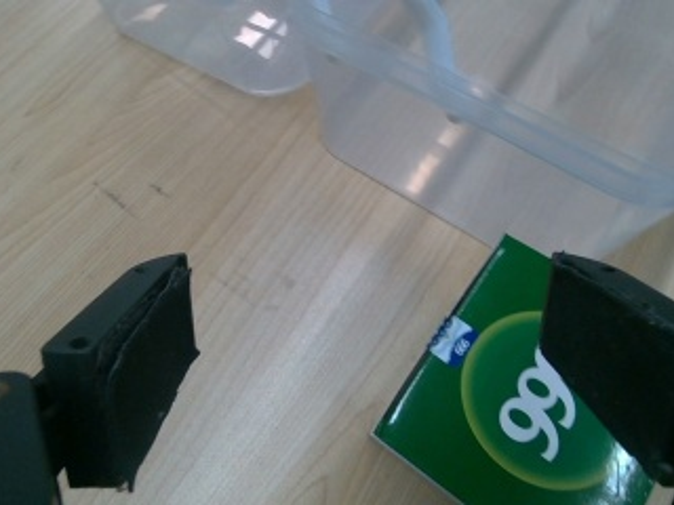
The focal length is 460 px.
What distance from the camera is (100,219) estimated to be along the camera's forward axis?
0.27 m

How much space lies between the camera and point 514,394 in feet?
0.48

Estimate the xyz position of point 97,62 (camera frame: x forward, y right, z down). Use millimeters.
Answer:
(313, -168, -134)

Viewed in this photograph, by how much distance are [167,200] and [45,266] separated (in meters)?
0.08

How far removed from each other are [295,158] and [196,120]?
7.2 cm

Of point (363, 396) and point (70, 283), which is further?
point (70, 283)

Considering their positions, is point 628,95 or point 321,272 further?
point 628,95

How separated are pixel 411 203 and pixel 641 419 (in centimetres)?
19.7

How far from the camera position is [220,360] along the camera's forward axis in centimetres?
23.2

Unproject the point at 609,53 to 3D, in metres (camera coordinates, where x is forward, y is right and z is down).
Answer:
(0.308, 0.181, -0.132)

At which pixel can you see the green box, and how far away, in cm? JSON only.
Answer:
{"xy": [493, 400], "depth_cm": 14.7}

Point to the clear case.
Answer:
(506, 116)

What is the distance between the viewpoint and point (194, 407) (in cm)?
22.4

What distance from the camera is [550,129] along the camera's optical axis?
162 millimetres

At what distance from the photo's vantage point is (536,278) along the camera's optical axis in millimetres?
162

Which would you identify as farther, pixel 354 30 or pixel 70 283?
pixel 70 283

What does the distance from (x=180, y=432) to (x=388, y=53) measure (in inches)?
7.74

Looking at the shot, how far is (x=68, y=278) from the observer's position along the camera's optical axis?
25.3cm

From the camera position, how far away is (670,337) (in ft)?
0.22
